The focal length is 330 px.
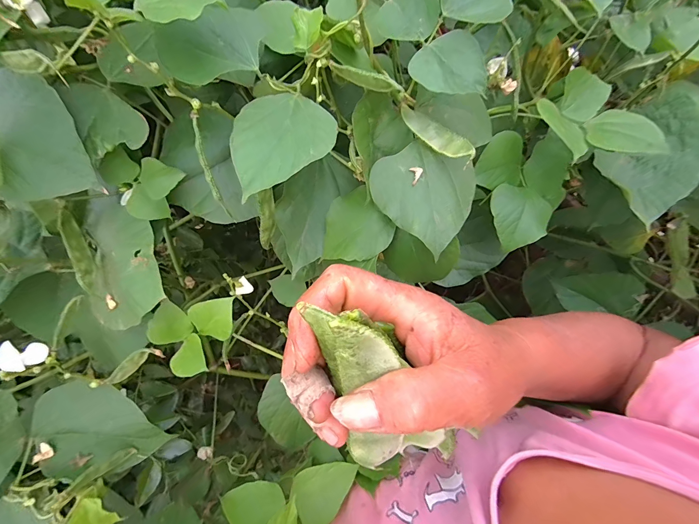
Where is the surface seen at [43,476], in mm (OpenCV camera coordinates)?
(-227, 159, 247)

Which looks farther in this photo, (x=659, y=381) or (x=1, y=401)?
(x=1, y=401)

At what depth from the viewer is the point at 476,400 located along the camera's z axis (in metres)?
0.134

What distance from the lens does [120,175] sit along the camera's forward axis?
24.1 centimetres

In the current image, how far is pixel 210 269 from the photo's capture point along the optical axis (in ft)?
1.501

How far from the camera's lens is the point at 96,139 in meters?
0.215

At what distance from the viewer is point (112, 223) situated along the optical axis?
0.257 m

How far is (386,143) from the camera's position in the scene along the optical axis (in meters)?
0.262

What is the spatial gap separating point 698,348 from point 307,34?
311mm

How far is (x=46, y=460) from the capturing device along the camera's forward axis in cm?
25.2

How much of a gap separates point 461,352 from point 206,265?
15.54 inches

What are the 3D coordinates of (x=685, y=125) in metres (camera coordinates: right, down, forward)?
(0.338, -0.137, 0.334)

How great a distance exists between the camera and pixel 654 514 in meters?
0.160

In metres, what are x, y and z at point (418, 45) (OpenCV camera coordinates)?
(0.045, -0.140, 0.215)

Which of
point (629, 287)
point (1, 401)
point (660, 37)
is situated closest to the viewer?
point (1, 401)

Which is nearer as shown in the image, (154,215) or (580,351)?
(580,351)

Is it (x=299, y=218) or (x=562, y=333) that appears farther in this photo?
(x=299, y=218)

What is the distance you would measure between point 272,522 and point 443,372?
0.780 feet

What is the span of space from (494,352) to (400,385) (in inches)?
2.09

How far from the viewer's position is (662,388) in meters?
0.216

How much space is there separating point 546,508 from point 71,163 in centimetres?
35.6

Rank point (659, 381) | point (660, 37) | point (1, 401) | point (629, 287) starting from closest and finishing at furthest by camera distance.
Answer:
1. point (659, 381)
2. point (1, 401)
3. point (660, 37)
4. point (629, 287)

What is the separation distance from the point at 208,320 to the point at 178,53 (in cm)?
18.2
